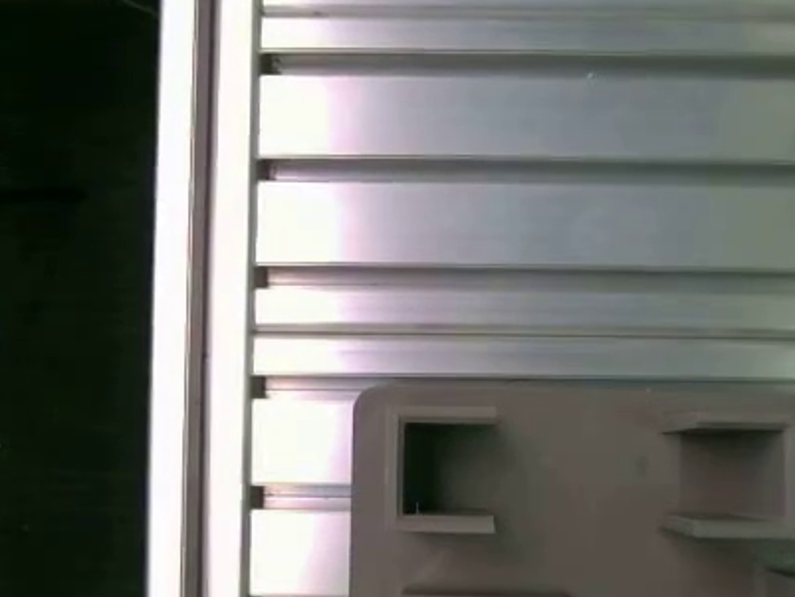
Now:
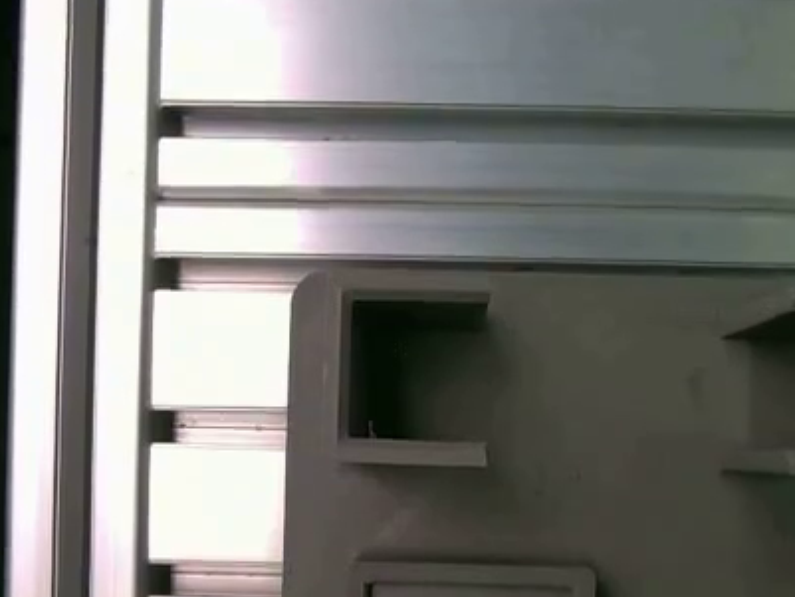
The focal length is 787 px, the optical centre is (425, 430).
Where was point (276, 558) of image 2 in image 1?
[343, 592]
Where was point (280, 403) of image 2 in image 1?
[345, 481]
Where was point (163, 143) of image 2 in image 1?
[258, 293]
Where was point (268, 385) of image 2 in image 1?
[336, 468]
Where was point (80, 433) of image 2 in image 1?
[198, 502]
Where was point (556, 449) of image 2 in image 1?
[543, 513]
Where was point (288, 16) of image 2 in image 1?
[347, 202]
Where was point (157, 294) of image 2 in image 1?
[255, 402]
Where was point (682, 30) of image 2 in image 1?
[631, 210]
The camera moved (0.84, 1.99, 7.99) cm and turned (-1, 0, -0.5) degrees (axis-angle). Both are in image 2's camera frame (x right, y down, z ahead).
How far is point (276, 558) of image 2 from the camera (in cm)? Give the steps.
In image 1: (343, 592)
Lens distortion: small
With the camera's turn undone = (343, 592) rotated by (1, 0, 0.5) degrees = (342, 577)
Parallax in x = 342 - 276 = 66 px
Pixels from centre = 342 - 425 = -83 px
Depth = (focal length * move right - pixels from centre * move ahead) / parallax = (787 * 0.84 - (-83) * 7.99) / 66 = (661.08 - (-663.17)) / 66 = 1324.25 / 66 = 20.1 cm
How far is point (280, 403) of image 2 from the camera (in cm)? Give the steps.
In image 1: (345, 481)
Lens distortion: small
With the camera's turn undone = (345, 481) rotated by (1, 0, 0.5) degrees = (345, 467)
Parallax in x = 345 - 280 = 65 px
Pixels from centre = 345 - 425 = -80 px
Depth = (focal length * move right - pixels from centre * move ahead) / parallax = (787 * 0.84 - (-80) * 7.99) / 65 = (661.08 - (-639.2)) / 65 = 1300.28 / 65 = 20.0 cm
